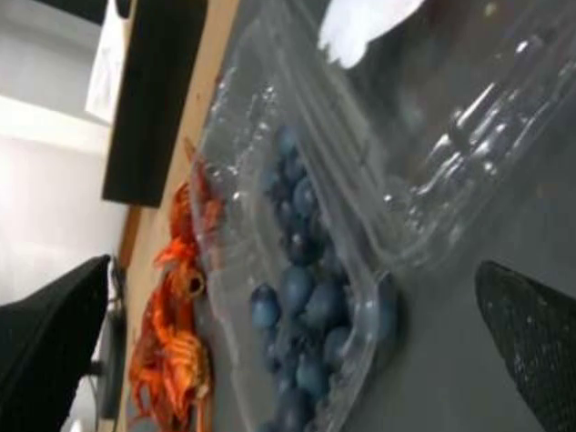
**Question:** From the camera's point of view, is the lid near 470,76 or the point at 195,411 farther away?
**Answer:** Out of the point at 195,411 and the lid near 470,76, the one further from the camera is the point at 195,411.

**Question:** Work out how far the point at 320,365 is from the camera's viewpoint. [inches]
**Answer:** Relative to the camera, the point at 320,365 sits at a depth of 7.5 inches.

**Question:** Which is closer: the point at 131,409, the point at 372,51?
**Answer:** Measured from the camera, the closer of the point at 131,409 and the point at 372,51 is the point at 372,51.

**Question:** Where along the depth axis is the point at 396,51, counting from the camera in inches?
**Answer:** In camera coordinates, the point at 396,51 has a depth of 8.0 inches.

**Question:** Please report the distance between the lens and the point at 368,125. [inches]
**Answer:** Looking through the camera, the point at 368,125 is about 8.4 inches away.

